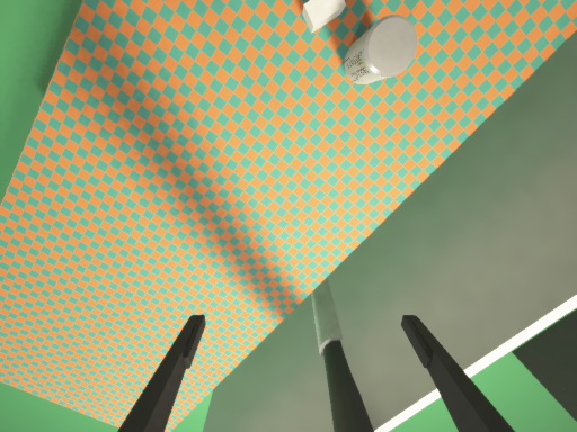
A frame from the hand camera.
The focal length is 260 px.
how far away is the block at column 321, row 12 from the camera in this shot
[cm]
37.2 cm.
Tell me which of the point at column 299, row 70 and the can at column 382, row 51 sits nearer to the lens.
The can at column 382, row 51.
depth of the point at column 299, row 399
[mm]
635 mm.
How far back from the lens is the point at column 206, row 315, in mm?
630 mm.
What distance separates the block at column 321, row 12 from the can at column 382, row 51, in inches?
4.9 in.
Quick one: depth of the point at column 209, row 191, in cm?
51.1 cm.
